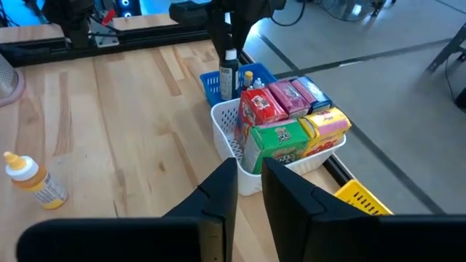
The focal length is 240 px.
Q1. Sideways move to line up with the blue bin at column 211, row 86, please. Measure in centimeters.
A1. 5.3 cm to the left

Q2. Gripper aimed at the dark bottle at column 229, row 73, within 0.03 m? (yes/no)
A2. yes

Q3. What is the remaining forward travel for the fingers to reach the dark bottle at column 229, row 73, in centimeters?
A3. 33.0 cm

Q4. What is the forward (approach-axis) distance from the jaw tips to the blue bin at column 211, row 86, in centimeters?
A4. 40.9 cm

